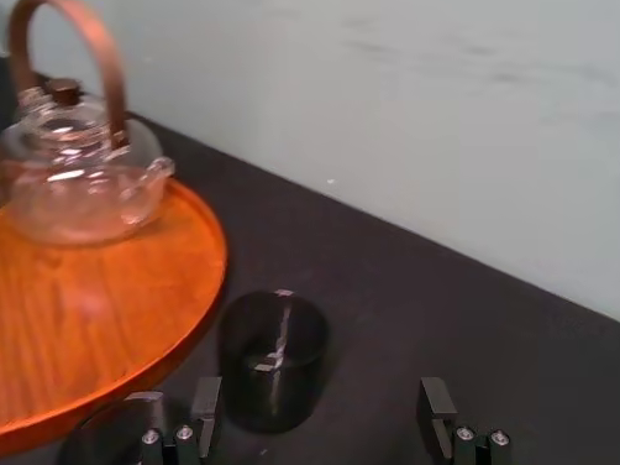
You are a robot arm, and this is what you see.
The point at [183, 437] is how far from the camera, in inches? about 5.8 inches
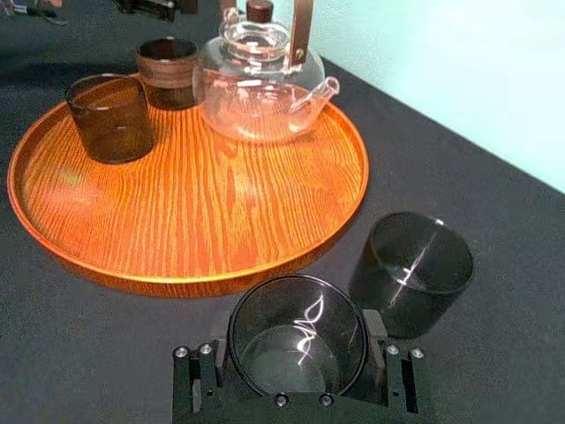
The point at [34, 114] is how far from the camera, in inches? about 15.2 inches
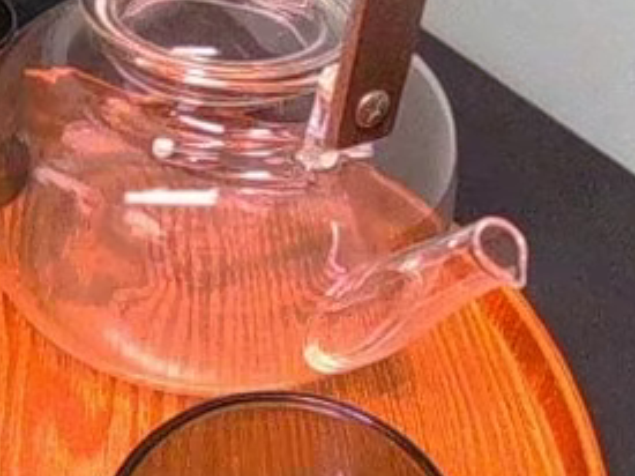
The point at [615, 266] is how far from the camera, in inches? about 13.4 inches
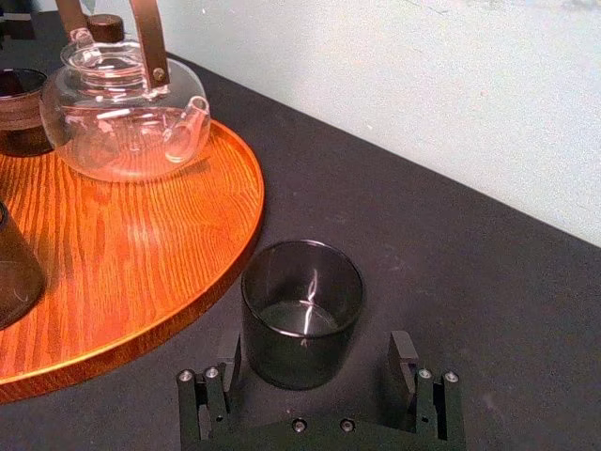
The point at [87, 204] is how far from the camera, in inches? about 12.1 inches
